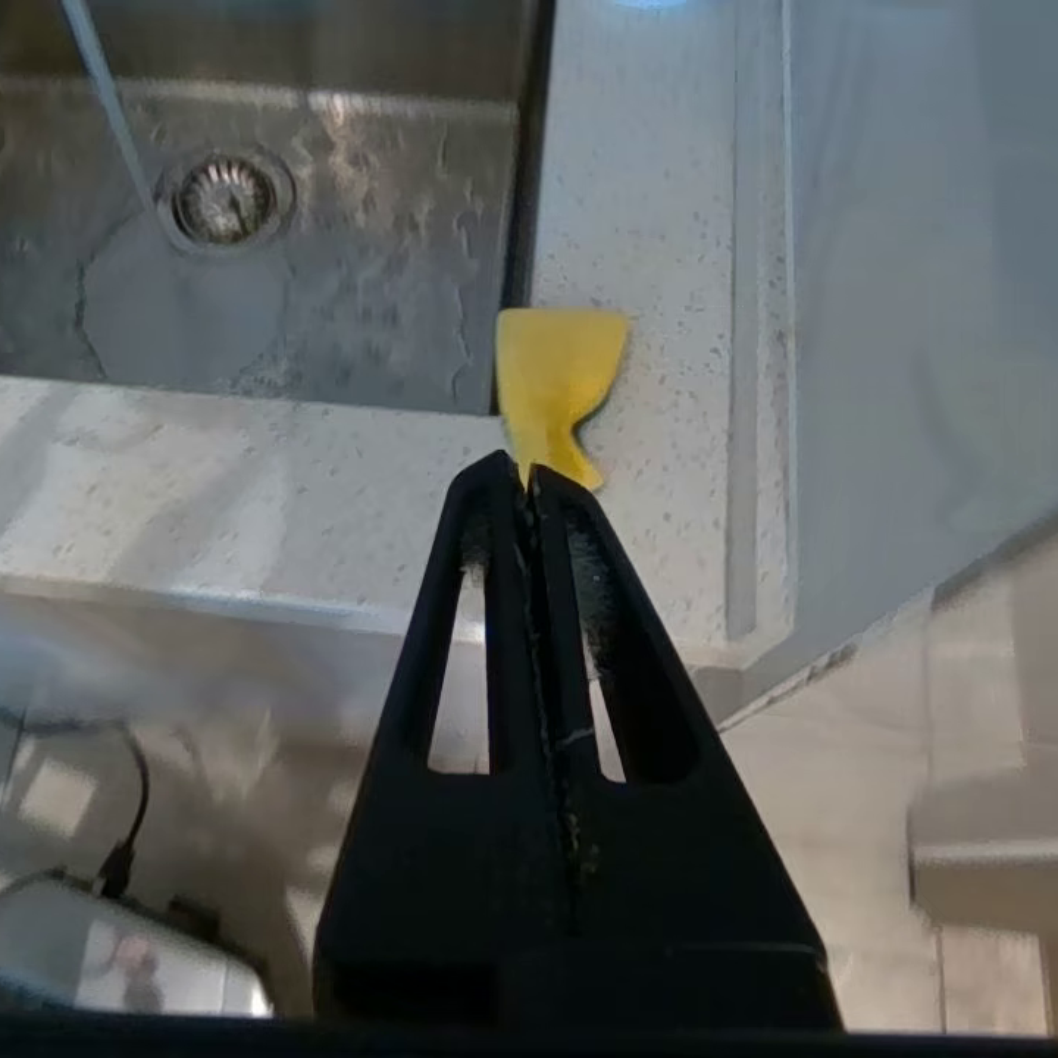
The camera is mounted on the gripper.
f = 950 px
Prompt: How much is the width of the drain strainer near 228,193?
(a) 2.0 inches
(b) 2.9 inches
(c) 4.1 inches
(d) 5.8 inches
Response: c

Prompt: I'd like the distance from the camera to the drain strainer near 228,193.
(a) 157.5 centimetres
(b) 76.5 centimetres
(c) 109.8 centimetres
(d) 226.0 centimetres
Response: b

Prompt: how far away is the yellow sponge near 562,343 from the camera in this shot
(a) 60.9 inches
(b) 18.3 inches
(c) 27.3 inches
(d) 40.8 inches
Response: b

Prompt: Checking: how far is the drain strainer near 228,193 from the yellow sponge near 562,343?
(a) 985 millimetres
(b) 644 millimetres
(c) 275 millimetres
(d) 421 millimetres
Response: d

